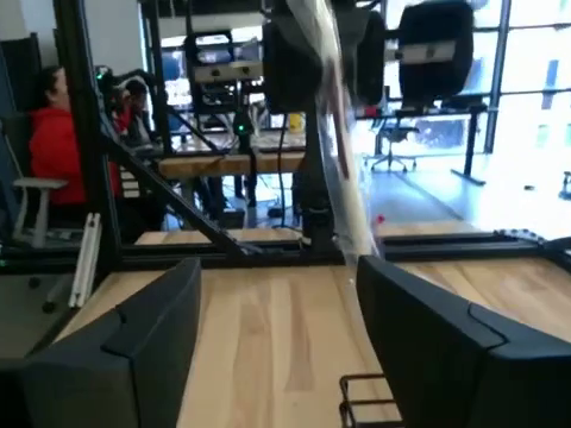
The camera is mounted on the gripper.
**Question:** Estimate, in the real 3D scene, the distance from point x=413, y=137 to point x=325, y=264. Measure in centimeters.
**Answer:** 410.5 centimetres

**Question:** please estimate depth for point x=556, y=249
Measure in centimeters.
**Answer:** 65.1 centimetres

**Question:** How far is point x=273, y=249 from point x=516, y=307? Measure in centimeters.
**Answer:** 35.4 centimetres

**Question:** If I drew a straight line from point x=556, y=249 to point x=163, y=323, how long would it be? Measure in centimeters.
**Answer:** 73.5 centimetres

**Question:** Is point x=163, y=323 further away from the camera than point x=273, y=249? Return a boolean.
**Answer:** false

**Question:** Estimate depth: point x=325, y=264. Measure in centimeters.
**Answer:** 65.1 centimetres

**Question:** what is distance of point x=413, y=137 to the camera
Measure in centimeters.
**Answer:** 441.9 centimetres

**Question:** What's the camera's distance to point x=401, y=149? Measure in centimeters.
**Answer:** 447.4 centimetres

